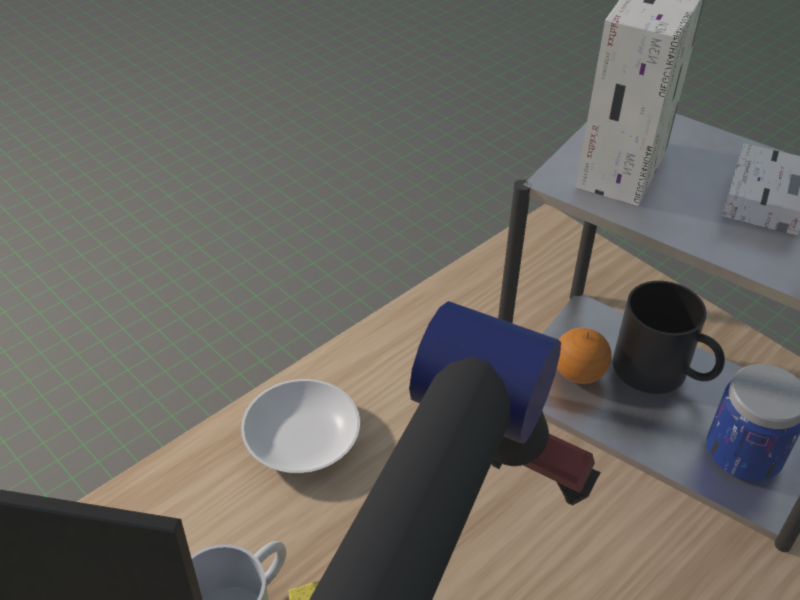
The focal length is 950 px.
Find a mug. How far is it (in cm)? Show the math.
Pixel: (658, 351)
Endpoints: (647, 282), (676, 388)
Apparent span = √((676 − 647)² + (388 − 282)²) = 110 px
True span ≈ 12.8 cm
Distance = focal length × true span / apparent span = 950 × 12.8 / 110 = 110.5 cm
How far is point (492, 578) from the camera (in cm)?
93.4
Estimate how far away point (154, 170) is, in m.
2.437
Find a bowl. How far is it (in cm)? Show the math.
Pixel: (300, 425)
Endpoints: (241, 426), (359, 426)
Apparent span = 359 − 241 = 118 px
True span ≈ 12.9 cm
Distance = focal length × true span / apparent span = 950 × 12.9 / 118 = 103.9 cm
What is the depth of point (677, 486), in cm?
100.9
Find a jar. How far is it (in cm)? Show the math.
Pixel: (756, 422)
Endpoints: (737, 476), (779, 368)
Apparent span = √((779 − 737)² + (476 − 368)²) = 116 px
True span ≈ 12.2 cm
Distance = focal length × true span / apparent span = 950 × 12.2 / 116 = 99.9 cm
